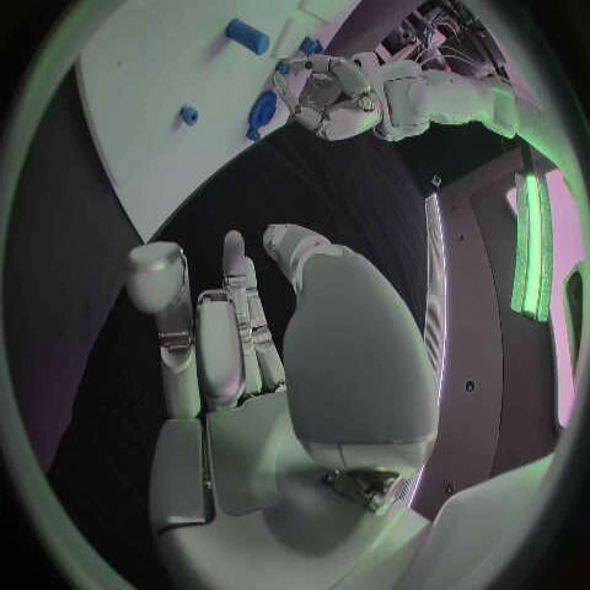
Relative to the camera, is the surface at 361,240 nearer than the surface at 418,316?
Yes.
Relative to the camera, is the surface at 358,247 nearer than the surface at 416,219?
Yes.
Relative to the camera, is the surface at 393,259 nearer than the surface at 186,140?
No.
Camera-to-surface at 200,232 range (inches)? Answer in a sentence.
The depth is 9.2 in.
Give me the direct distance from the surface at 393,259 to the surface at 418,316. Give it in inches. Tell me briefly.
Roughly 28.9 in in a straight line.
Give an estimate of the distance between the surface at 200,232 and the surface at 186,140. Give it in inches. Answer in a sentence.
It comes to 4.8 in.
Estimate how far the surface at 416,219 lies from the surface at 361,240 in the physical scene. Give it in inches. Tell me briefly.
Approximately 58.1 in.
